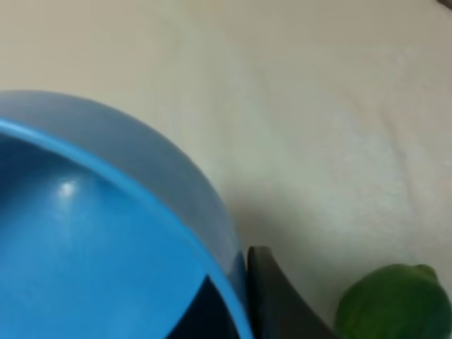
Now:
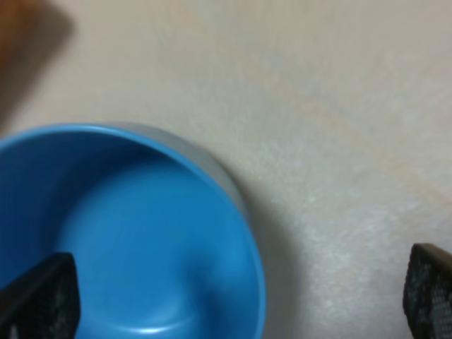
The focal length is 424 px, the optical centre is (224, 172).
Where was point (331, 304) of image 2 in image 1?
out of view
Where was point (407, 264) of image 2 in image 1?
on the gripper
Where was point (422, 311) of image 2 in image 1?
on the gripper
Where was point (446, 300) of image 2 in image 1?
on the gripper
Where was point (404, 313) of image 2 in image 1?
on the gripper
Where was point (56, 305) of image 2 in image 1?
on the gripper
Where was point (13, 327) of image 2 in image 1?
on the gripper
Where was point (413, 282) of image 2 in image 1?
on the gripper
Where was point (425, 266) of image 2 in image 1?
on the gripper
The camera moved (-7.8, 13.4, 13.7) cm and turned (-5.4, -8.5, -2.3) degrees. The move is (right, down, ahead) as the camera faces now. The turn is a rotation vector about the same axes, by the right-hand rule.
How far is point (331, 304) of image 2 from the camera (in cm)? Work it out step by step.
In image 1: out of view, so can't triangulate
Depth by eye: about 19.5 cm
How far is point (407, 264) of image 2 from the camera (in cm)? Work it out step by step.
In image 1: it moves with the camera, so can't triangulate
Depth by eye: about 10.7 cm
